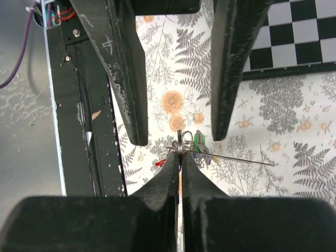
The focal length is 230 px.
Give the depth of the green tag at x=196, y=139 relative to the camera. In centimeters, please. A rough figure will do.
Somewhere near 39 centimeters.
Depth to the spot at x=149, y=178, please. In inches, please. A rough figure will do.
That's 16 inches.
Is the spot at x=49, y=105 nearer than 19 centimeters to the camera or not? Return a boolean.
false
